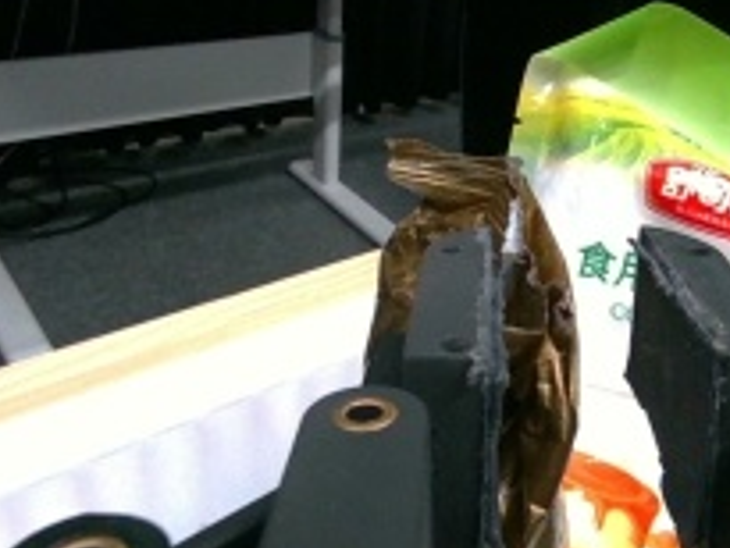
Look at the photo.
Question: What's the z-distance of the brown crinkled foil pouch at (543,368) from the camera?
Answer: ~9.7 cm

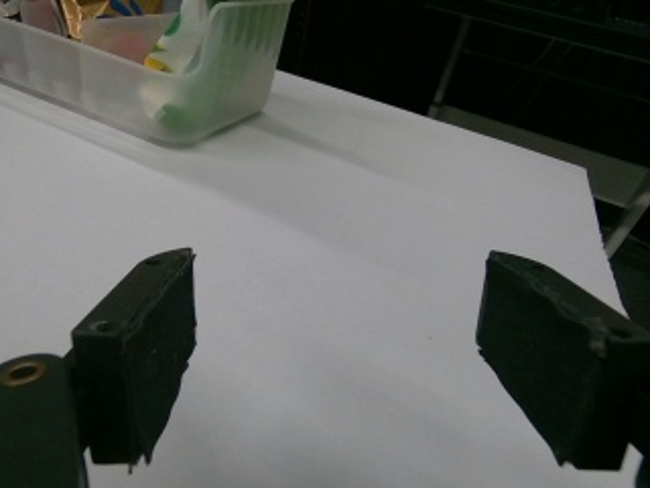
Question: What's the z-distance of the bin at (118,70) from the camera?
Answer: ~27.1 cm

